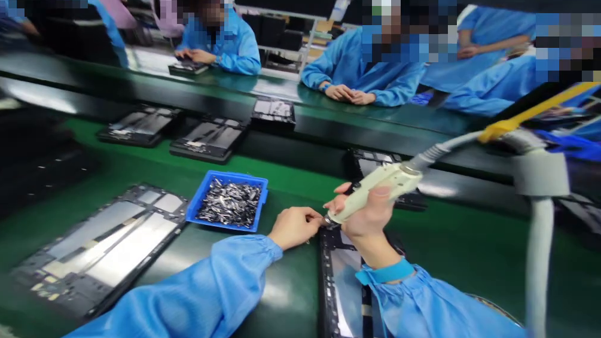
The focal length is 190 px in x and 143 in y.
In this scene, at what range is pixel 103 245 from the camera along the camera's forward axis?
22.2cm

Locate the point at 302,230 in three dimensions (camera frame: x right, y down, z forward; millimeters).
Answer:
(2, 131, 303)

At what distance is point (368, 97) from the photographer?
3.406 feet

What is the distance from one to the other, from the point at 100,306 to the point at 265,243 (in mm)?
236

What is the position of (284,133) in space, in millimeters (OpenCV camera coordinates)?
(-62, -166, 697)

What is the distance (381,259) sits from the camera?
0.254 m

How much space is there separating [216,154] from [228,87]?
89.5 cm

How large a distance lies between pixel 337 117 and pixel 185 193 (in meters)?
0.954

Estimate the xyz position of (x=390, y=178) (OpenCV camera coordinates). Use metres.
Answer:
(0.092, 0.014, 0.230)

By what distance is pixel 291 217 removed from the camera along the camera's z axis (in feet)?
1.030

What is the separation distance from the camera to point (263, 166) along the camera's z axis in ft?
1.697

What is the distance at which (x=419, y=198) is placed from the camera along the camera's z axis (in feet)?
1.754

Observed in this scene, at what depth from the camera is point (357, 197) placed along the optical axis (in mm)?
270

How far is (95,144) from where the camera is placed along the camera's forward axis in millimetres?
381

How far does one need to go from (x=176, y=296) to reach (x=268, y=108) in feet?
2.504

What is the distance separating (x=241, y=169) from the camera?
489mm

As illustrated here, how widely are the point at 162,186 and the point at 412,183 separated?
16.43 inches

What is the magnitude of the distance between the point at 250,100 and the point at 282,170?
18.85 inches
